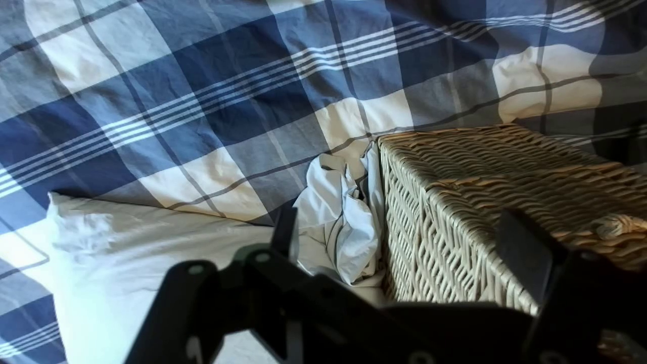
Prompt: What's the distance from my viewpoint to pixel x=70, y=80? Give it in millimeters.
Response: 523 mm

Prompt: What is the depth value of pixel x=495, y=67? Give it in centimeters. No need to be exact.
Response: 59 cm

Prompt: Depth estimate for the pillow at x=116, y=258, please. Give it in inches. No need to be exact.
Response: 24 in

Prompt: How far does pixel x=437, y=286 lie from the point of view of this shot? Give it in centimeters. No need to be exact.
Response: 46 cm

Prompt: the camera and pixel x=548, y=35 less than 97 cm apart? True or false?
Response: true

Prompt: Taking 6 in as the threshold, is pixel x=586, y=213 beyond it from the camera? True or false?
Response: true

